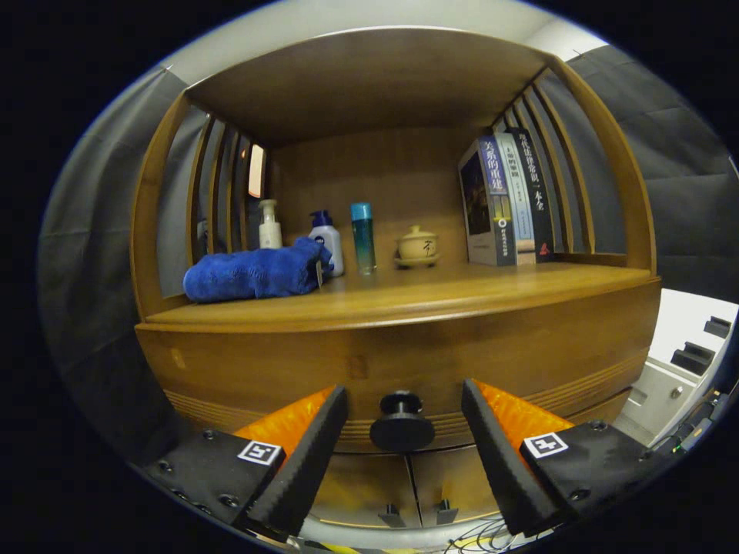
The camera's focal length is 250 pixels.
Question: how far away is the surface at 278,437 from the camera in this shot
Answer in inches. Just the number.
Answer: 3.2

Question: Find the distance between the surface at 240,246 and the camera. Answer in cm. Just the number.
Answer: 42.4

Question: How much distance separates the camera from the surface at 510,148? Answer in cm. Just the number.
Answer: 30.3

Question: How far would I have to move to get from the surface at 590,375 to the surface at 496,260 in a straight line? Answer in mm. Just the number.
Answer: 233

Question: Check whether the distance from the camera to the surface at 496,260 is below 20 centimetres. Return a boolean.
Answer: false

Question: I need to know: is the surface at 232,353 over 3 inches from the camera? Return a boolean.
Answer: true

